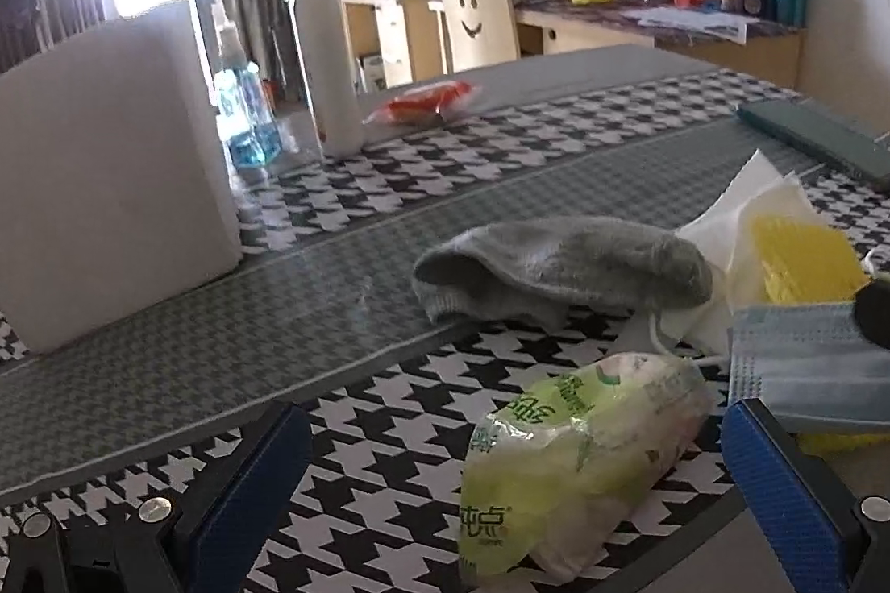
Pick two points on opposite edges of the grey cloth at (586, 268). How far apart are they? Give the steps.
Actual span ≈ 12.3 cm
Opposite edges: (414, 288), (702, 256)
Apparent span = √((702 − 414)² + (288 − 256)²) = 290 px
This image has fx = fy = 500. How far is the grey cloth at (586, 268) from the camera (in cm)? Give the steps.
Distance from the camera = focal length × actual span ÷ apparent span = 500 × 12.3 ÷ 290 = 21.2 cm
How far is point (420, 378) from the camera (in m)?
0.19
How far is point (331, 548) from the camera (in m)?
0.13
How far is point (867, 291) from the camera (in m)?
0.11
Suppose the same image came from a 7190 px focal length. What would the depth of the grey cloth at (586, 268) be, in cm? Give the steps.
Distance from the camera = focal length × actual span ÷ apparent span = 7190 × 12.3 ÷ 290 = 305.0 cm
